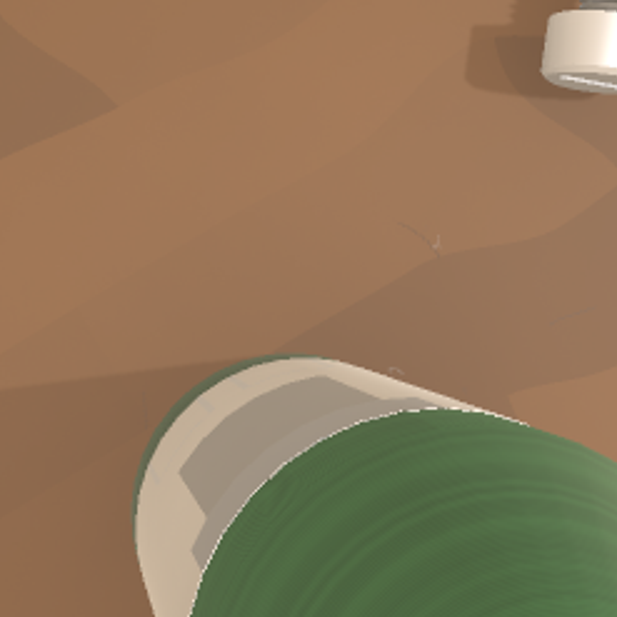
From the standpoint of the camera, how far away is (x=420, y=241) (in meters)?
0.266

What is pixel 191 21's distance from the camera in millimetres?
254

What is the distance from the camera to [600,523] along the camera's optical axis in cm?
13.6

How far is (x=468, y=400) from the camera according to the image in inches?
10.59

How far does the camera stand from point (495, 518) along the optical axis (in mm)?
133

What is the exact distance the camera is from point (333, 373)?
21.4 centimetres

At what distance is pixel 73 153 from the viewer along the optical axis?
250mm

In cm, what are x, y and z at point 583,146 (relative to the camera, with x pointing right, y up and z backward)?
(5.8, 3.4, -27.2)

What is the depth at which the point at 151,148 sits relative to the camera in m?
0.254

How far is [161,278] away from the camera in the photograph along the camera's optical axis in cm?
25.5
